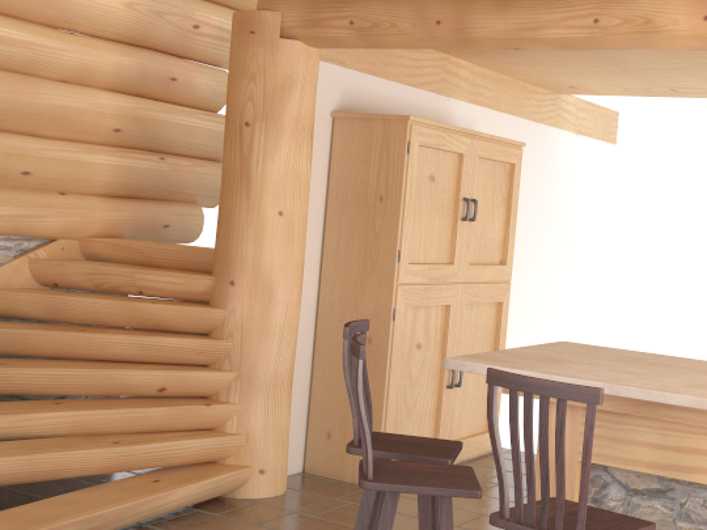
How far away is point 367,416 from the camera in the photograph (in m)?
4.28

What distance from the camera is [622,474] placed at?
4.10 metres

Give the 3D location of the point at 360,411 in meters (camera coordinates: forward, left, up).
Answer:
(3.96, -0.03, -0.50)

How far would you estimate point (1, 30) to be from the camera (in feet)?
22.4

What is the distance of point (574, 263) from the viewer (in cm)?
1169

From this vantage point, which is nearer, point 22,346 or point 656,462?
point 656,462

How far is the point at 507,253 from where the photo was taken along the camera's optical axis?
8.84m

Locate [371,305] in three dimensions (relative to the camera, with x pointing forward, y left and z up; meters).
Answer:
(7.53, -0.12, -0.26)

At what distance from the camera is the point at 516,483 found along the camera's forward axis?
11.7 ft

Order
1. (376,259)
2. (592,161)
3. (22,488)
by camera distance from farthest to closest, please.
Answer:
(592,161)
(376,259)
(22,488)

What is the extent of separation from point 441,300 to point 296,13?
2.27 meters

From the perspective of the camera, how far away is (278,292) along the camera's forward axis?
705cm

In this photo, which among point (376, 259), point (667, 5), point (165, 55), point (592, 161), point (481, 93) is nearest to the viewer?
point (667, 5)

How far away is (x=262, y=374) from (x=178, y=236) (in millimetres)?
1734

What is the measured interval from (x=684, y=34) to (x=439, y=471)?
2.74 metres

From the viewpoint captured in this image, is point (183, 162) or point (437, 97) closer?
point (183, 162)

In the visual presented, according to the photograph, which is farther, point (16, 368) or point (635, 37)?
point (16, 368)

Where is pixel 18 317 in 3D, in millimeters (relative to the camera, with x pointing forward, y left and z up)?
(7090, 2005, -313)

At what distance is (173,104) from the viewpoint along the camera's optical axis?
833 cm

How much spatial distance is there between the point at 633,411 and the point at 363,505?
118 centimetres

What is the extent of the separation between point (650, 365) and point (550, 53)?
428 centimetres

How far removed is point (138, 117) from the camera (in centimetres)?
784

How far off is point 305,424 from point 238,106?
220 centimetres
